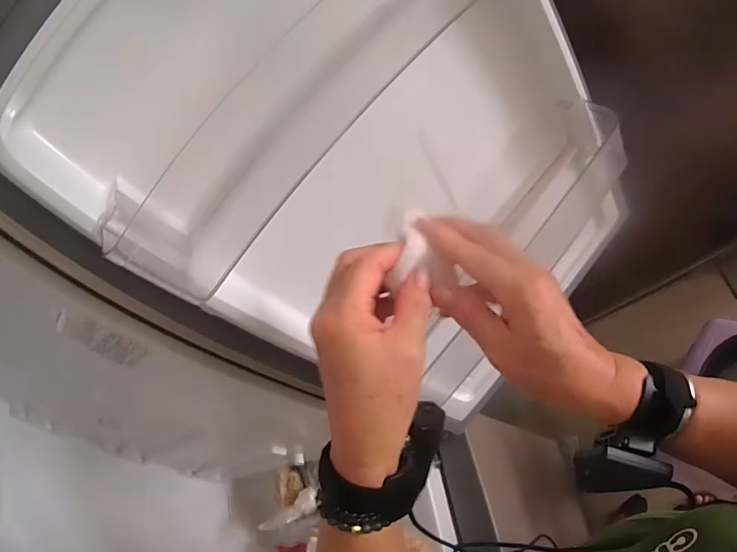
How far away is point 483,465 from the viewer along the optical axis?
2.284 ft

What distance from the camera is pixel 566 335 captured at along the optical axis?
23.9 cm

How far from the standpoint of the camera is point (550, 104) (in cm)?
43.9

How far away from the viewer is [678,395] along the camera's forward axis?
22.8 centimetres

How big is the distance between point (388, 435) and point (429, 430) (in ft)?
0.224

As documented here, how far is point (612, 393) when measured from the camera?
23.6cm

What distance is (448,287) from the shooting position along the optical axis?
271 millimetres

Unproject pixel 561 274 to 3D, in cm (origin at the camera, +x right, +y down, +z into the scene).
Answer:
(29.7, -0.1, 66.2)

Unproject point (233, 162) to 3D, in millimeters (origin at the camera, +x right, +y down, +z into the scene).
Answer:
(-100, -78, 311)

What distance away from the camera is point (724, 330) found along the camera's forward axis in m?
0.661

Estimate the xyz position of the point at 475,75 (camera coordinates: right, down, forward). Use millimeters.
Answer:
(96, -192, 398)

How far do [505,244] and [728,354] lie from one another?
72.3 cm

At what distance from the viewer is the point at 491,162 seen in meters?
0.472

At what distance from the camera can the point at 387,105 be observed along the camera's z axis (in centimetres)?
37.4
